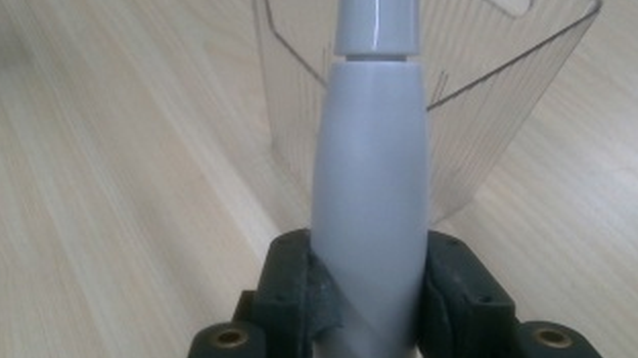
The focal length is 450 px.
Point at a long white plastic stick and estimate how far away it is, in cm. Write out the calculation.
Position in the image: (367, 226)
Endpoints: (311, 233), (426, 237)
Apparent span = sqrt((426 - 311)^2 + (237 - 233)^2) = 115 px
Actual span: about 2.3 cm
Depth = focal length * actual span / apparent span = 450 * 2.3 / 115 = 9.0 cm
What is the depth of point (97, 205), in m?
0.24
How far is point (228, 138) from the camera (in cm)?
27.0
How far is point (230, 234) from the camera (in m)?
0.23
